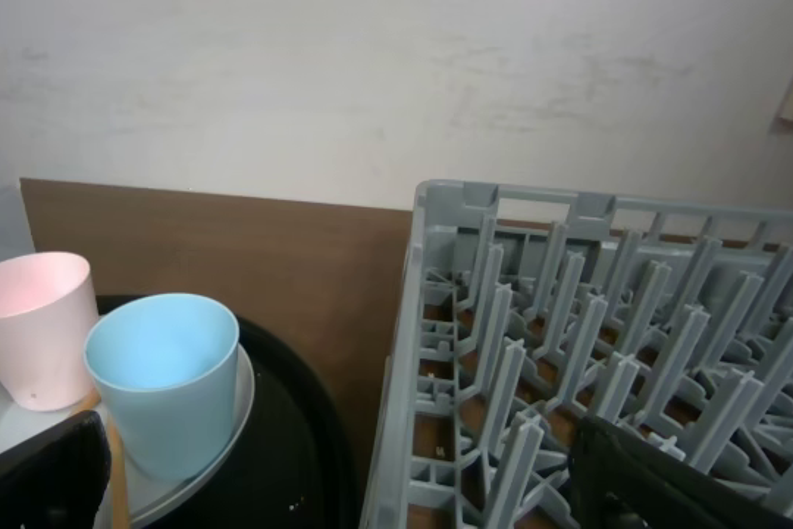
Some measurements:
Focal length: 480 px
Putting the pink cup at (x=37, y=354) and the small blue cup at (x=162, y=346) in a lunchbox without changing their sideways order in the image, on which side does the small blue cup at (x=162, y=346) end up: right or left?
Right.
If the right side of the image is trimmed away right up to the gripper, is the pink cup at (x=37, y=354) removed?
No.
